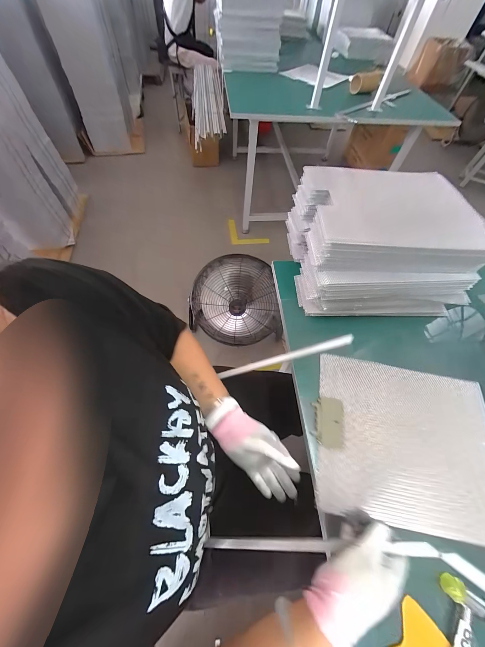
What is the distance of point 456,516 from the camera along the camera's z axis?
39.0cm

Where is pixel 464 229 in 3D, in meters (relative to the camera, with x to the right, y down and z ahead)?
(0.475, -0.201, 0.514)

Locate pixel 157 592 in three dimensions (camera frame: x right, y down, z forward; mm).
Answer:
(-73, 231, 207)

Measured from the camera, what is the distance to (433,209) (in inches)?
21.66

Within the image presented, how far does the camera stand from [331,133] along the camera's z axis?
2049 mm

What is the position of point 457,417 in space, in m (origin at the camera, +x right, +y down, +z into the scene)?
(0.420, 0.183, 0.469)

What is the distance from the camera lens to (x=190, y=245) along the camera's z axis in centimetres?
201.1

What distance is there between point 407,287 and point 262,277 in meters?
0.647

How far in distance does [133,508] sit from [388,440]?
0.436m

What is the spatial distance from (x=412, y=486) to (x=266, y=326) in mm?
809

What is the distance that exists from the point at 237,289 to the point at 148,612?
97.4 centimetres

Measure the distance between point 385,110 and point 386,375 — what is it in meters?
1.446

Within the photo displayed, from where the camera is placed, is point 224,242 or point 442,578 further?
point 224,242

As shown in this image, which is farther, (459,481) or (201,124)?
(201,124)

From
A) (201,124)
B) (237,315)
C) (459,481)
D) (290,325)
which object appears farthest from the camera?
(201,124)

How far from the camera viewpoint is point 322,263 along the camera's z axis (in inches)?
18.68

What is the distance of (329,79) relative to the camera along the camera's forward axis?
4.190 ft

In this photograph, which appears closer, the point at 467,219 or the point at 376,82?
the point at 467,219

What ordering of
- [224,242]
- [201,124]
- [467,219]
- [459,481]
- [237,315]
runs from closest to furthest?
[459,481]
[467,219]
[237,315]
[201,124]
[224,242]

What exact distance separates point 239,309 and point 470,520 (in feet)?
2.968

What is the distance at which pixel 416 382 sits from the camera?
49.5 cm

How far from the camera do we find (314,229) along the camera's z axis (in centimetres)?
50.5

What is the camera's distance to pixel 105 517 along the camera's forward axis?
210mm
